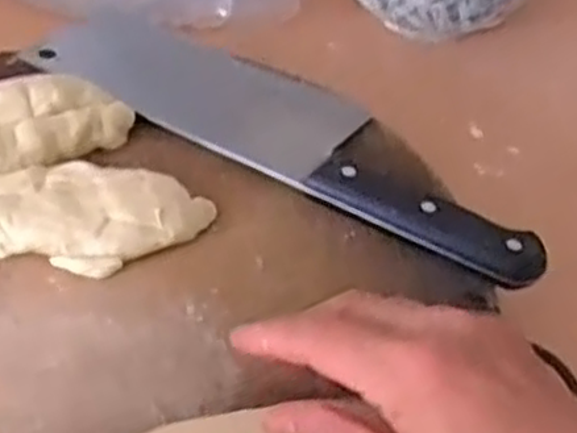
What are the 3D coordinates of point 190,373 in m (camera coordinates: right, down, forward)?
(-0.040, 0.065, 0.363)

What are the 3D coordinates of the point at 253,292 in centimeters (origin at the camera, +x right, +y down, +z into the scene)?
(-1.6, 3.4, 39.8)

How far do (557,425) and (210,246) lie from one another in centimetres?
19.1

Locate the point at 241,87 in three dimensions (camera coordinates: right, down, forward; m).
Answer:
(-0.028, -0.073, 0.527)

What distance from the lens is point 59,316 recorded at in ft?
1.241

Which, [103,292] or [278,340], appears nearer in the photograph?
[278,340]

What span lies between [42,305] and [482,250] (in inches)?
7.63

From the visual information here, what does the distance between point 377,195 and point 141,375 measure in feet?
0.463

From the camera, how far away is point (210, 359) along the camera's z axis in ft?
1.210

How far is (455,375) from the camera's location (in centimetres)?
27.5

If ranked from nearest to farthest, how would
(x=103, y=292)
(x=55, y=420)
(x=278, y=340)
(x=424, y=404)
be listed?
(x=424, y=404) → (x=278, y=340) → (x=55, y=420) → (x=103, y=292)

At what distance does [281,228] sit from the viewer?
0.428 m

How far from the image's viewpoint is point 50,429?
0.338 metres

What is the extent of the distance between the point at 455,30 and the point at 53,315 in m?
0.326

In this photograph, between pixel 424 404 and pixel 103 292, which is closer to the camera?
pixel 424 404

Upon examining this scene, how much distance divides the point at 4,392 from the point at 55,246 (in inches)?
2.93

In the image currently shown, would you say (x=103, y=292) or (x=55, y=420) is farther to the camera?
(x=103, y=292)

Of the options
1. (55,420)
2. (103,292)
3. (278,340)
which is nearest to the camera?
(278,340)

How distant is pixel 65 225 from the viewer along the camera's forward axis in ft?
1.292

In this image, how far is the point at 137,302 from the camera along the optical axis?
387 mm

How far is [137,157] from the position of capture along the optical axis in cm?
45.7

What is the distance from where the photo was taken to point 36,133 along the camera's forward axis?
43.0 cm

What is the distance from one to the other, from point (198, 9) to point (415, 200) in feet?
0.748
